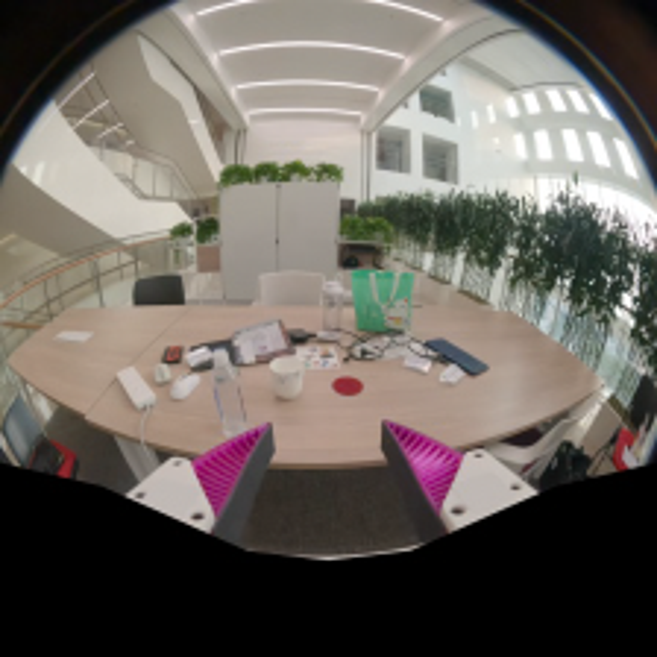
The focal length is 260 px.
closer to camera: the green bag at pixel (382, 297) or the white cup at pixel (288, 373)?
the white cup
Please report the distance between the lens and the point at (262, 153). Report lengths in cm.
611.8 cm
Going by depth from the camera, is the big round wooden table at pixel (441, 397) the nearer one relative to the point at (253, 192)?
yep
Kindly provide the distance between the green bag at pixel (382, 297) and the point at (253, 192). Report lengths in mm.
2639 mm
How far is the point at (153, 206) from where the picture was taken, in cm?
364.2 cm
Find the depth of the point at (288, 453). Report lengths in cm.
49.8 cm
